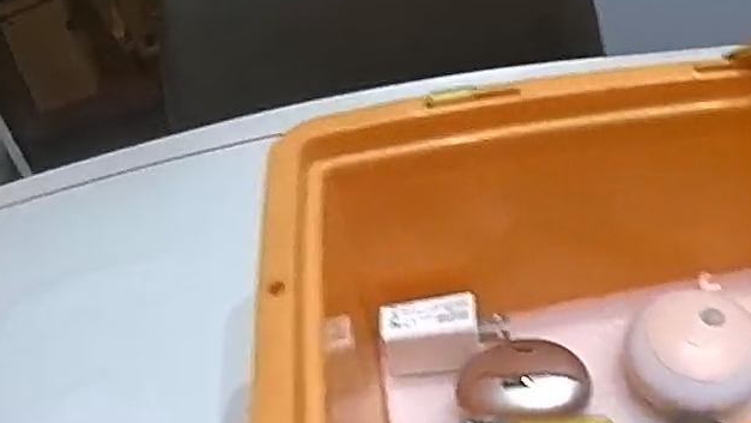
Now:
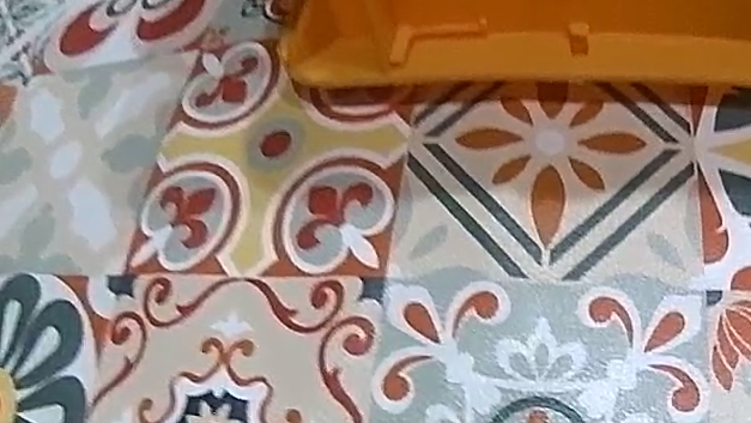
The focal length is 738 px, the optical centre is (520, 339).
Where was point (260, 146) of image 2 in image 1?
out of view
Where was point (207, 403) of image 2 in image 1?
out of view
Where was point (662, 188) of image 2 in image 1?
out of view
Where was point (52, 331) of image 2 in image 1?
out of view
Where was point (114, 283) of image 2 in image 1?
out of view
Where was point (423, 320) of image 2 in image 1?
out of view
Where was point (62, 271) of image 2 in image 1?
out of view
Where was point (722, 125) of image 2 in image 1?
out of view
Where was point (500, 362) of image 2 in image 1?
out of view
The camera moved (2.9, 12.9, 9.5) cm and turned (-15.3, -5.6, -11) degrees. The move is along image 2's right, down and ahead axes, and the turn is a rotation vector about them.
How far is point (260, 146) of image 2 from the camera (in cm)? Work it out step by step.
In image 1: out of view, so can't triangulate
Depth by eye ≈ 23.4 cm
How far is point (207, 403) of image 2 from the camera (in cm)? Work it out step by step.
In image 1: out of view, so can't triangulate
Depth by eye ≈ 20.0 cm
